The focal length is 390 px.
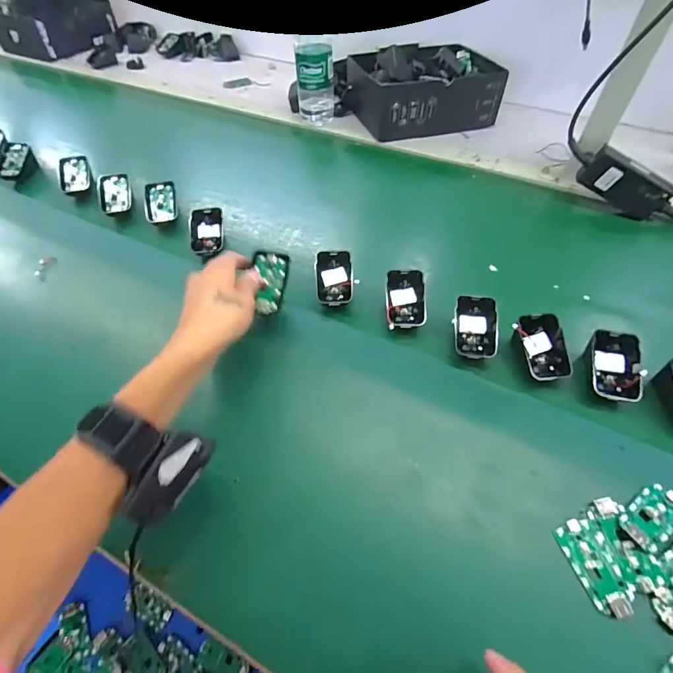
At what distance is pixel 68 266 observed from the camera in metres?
0.532

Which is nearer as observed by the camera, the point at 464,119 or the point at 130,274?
the point at 130,274

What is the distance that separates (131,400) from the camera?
0.287 m

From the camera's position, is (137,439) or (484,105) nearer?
(137,439)

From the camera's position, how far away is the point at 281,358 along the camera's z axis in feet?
1.434

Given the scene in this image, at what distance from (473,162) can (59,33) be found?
1.090 m

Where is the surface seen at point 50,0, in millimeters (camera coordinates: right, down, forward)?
(-693, -815, 936)

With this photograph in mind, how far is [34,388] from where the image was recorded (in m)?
0.451

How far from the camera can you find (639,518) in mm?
309

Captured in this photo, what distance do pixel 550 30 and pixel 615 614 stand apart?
0.922m

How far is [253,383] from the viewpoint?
423 mm

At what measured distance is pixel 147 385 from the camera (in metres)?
0.294

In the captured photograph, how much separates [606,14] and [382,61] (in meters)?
0.380

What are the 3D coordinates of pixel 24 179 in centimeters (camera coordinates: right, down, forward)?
(-52.5, -26.5, 65.0)

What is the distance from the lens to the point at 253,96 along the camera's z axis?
32.08 inches

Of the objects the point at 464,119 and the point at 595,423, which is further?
the point at 464,119

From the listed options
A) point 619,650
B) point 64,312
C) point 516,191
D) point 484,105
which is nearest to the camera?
point 619,650

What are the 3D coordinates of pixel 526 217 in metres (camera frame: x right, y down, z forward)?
(0.315, -0.197, 0.639)

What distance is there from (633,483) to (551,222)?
17.56 inches

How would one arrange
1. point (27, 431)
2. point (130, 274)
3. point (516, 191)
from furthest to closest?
point (516, 191) → point (130, 274) → point (27, 431)

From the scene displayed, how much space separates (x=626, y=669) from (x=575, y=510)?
0.331 ft

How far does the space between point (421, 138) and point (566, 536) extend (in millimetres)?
642

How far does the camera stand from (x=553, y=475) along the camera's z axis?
336 millimetres
